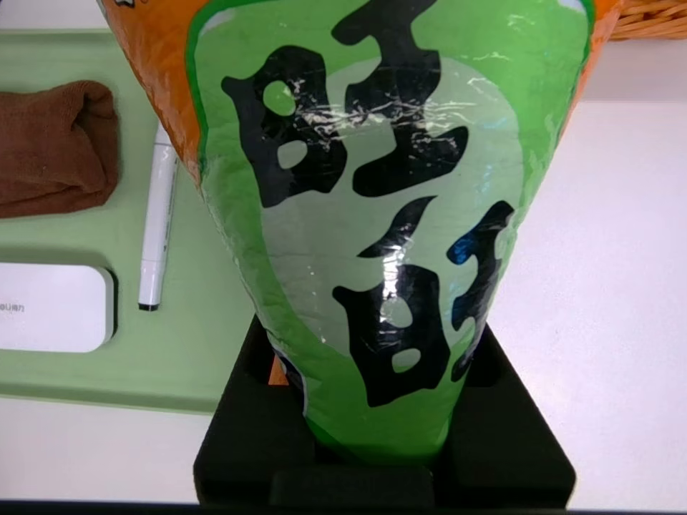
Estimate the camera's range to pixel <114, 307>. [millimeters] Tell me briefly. From where the picture was taken, pixel <114, 307> is about 329 mm away.
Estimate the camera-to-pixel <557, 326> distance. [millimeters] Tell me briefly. From where the picture was taken, pixel <557, 326> is about 316 mm away.
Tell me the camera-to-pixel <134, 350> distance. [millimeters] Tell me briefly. The distance from the camera to pixel <134, 350> is 330 mm.
